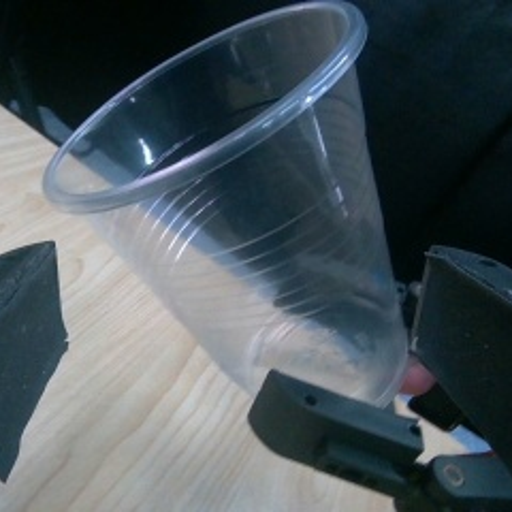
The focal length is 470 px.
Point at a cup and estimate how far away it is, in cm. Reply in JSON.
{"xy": [214, 169], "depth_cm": 7.4}
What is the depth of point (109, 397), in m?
0.27
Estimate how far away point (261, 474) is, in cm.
27.9
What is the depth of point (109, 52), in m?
1.28
